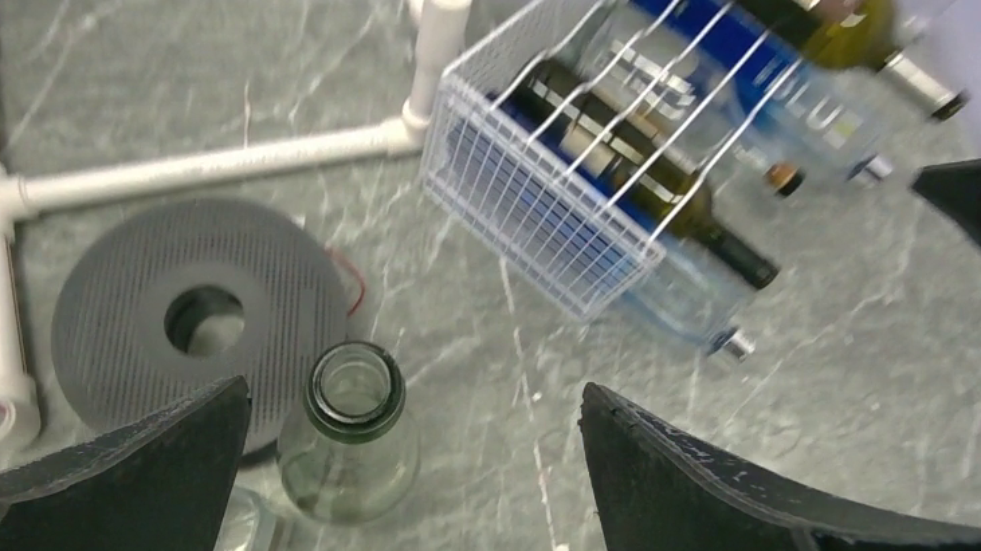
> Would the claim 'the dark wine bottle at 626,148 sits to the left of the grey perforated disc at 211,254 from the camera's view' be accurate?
No.
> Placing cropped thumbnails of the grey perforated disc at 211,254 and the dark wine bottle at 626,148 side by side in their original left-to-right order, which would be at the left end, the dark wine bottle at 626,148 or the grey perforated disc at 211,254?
The grey perforated disc.
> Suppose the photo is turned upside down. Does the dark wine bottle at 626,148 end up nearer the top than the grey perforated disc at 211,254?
No.
